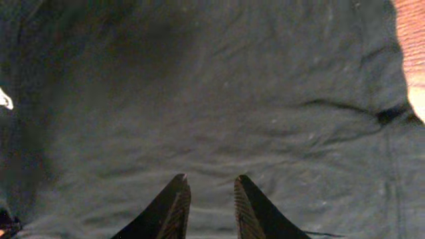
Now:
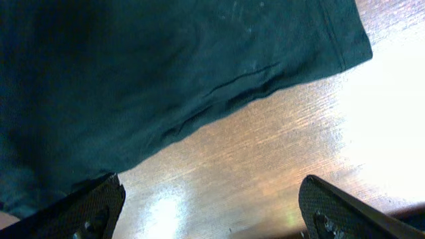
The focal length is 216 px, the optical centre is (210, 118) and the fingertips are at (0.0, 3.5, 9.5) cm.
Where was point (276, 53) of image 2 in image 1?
[342, 228]
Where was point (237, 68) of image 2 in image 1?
[301, 224]
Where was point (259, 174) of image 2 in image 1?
out of view
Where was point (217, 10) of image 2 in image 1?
[299, 175]
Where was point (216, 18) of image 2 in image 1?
[294, 180]
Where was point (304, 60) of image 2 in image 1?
out of view
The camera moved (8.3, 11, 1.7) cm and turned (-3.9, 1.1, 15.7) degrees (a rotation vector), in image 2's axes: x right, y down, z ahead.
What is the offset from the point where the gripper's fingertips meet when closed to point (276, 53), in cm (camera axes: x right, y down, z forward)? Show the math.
In image 1: (342, 228)
Lens distortion: small
Without the rotation = (342, 228) rotated by (3.9, -1.1, -15.7) degrees = (355, 172)
Parallax in y = 172 - 53 = 119 px
Pixels from centre = 172 - 118 = 54 px
Depth = (focal length * move down - pixels from centre * move ahead) / parallax = (216 * 11 - 54 * 1.7) / 119 = (2376 - 91.8) / 119 = 2284.2 / 119 = 19.2 cm
Right of the camera = (x - centre x) * depth / focal length = (276 - 210) * 19.2 / 216 = 5.9 cm
Down from the camera = (y - centre y) * depth / focal length = (53 - 118) * 19.2 / 216 = -5.8 cm
Offset = (right, down, depth) - fingertips = (5.9, -5.8, 19.2) - (0.0, 3.5, 9.5) = (5.9, -9.3, 9.7) cm
Would closing now pinch that exact spot? no
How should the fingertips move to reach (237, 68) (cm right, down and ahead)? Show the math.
In image 1: (301, 224)
Lens distortion: small
Without the rotation = (301, 224) rotated by (3.9, -1.1, -15.7) degrees = (316, 179)
Parallax in y = 179 - 68 = 111 px
Pixels from centre = 179 - 118 = 61 px
Depth = (focal length * move down - pixels from centre * move ahead) / parallax = (216 * 11 - 61 * 1.7) / 111 = (2376 - 103.7) / 111 = 2272.3 / 111 = 20.5 cm
Right of the camera = (x - centre x) * depth / focal length = (237 - 210) * 20.5 / 216 = 2.6 cm
Down from the camera = (y - centre y) * depth / focal length = (68 - 118) * 20.5 / 216 = -4.7 cm
Offset = (right, down, depth) - fingertips = (2.6, -4.7, 20.5) - (0.0, 3.5, 9.5) = (2.6, -8.2, 11.0) cm
Would closing now pinch that exact spot? no
